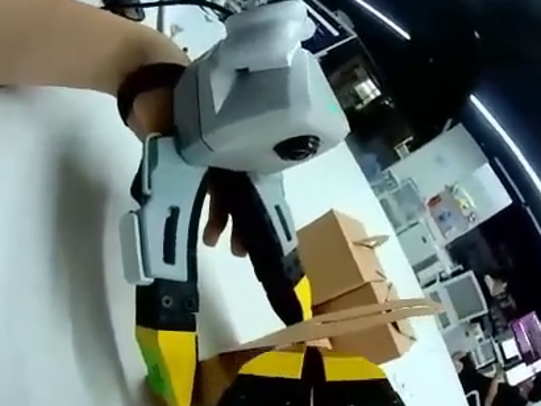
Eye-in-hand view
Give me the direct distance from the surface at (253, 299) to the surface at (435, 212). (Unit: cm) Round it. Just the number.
384

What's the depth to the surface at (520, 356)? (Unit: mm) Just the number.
1579

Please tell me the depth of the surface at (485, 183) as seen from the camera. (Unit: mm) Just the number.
3098

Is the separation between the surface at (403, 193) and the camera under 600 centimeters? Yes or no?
yes

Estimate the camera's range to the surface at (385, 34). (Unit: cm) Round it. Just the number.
445

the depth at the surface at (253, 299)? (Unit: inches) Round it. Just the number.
11

